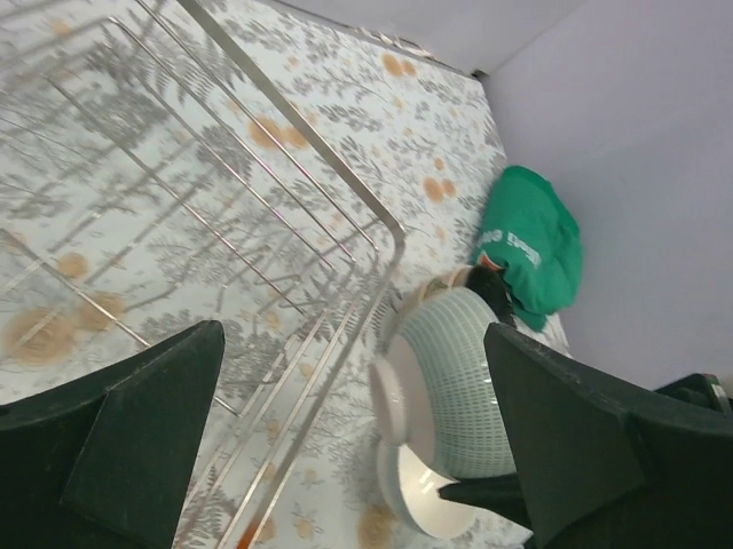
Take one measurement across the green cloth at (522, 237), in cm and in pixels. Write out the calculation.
True size ≈ 20.3 cm
Edges: (489, 196), (574, 299)
Apparent size = √((574 - 489)² + (299 - 196)²) = 134 px
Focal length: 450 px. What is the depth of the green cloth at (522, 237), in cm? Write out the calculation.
Depth = focal length × true size / apparent size = 450 × 20.3 / 134 = 68.2 cm
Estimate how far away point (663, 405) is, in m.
0.081
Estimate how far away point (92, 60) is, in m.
0.381
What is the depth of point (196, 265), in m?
0.386
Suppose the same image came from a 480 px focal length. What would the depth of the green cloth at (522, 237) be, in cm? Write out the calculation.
Depth = focal length × true size / apparent size = 480 × 20.3 / 134 = 72.7 cm
